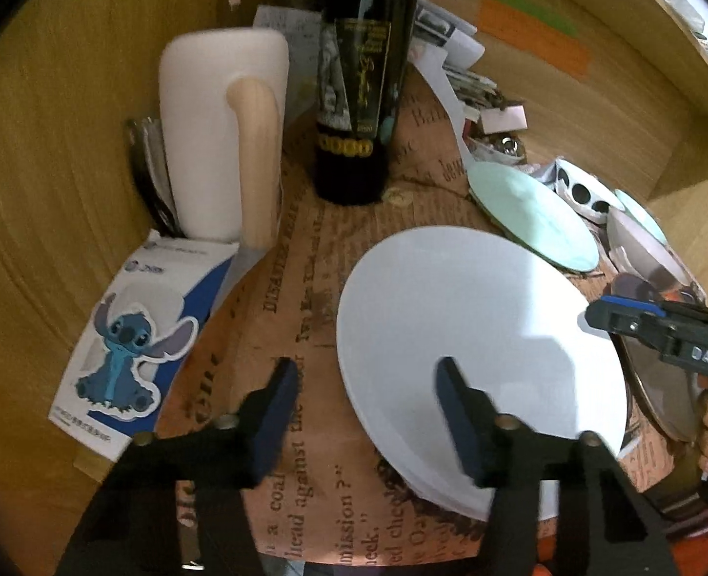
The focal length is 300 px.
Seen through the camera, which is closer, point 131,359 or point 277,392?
point 277,392

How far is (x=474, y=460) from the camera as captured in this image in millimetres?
67

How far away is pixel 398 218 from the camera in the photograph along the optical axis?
0.830ft

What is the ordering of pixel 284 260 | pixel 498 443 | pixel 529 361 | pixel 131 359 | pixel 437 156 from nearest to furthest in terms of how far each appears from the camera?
pixel 498 443
pixel 131 359
pixel 529 361
pixel 284 260
pixel 437 156

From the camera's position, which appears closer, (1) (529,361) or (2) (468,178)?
(1) (529,361)

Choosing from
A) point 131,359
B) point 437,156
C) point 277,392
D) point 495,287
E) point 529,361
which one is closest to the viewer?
point 277,392

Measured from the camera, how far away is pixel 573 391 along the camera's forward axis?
0.145 meters

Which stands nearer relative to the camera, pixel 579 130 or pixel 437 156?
pixel 437 156

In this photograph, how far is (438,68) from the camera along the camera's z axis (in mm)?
235

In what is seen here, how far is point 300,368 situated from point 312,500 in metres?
0.073

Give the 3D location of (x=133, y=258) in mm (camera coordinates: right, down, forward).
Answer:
(-144, -19, 157)

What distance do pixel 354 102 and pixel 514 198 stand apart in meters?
0.237

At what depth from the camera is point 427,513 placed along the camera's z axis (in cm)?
10.7

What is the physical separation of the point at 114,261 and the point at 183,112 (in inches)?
3.73

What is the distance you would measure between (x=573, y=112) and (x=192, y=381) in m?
0.593

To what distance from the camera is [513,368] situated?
164 mm

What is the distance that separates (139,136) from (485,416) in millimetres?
218

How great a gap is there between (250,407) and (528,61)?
517 mm

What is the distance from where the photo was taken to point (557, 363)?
15.9 cm

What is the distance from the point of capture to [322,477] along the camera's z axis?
0.119 meters

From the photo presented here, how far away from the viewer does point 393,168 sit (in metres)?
0.288

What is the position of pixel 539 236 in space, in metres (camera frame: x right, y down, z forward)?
(0.199, -0.056, 0.276)

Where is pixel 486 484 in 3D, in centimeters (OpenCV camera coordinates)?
(3.4, 5.1, 6.0)
